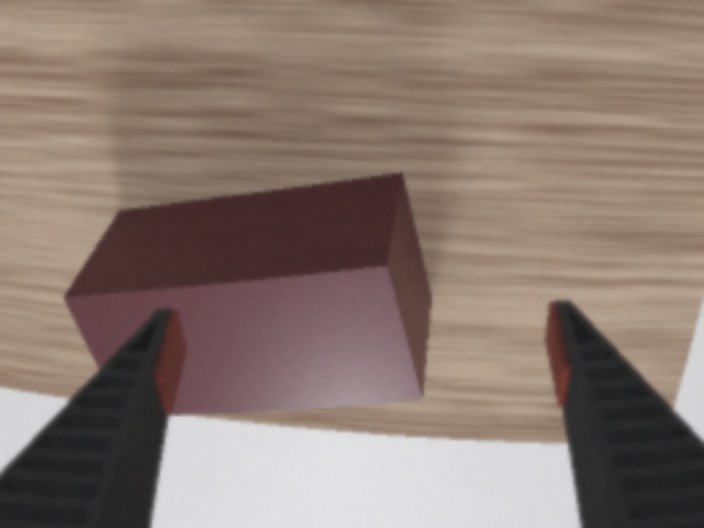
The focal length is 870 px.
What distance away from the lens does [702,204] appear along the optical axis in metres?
0.263

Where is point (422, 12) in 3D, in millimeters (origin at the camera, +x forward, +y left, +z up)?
(238, -20, 71)

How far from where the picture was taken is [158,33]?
25.3cm

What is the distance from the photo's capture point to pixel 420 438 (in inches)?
13.39

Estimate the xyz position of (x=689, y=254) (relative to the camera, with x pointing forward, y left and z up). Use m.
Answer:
(0.274, -0.111, 0.001)

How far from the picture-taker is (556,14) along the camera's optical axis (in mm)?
233

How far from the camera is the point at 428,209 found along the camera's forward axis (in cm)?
27.7

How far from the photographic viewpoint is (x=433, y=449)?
1.125 feet

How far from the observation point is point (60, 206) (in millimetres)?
297

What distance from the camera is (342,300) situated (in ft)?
0.784
